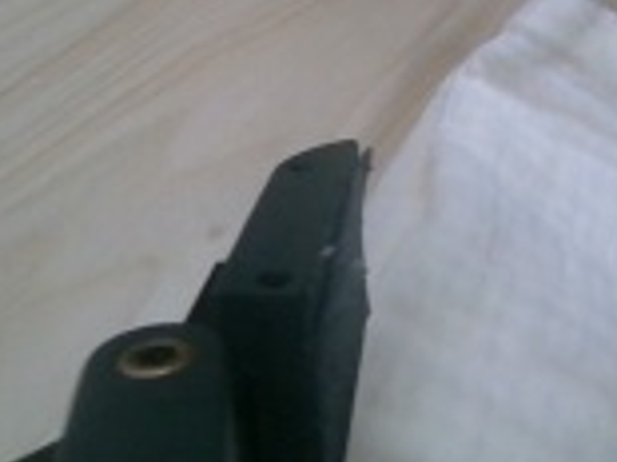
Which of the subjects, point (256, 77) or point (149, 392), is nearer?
point (149, 392)

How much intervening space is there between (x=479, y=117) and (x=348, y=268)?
0.395ft

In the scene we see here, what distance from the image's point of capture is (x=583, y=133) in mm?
200

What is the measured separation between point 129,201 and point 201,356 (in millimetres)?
126

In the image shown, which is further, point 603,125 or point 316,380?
point 603,125

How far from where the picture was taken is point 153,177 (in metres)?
0.20

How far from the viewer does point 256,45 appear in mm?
219

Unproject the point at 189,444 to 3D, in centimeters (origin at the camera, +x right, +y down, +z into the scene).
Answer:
(-0.8, 1.5, 6.4)

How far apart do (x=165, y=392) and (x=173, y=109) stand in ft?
0.48

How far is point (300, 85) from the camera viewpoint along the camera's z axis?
21.6 centimetres

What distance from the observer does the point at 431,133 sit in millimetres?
200

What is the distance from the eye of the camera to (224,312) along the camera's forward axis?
76mm

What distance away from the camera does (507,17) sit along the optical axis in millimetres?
237

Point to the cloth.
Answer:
(583,336)

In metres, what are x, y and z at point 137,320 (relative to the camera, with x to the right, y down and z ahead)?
(-0.033, 0.018, 0.182)

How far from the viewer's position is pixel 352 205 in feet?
0.30

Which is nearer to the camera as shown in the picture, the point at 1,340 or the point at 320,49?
the point at 1,340
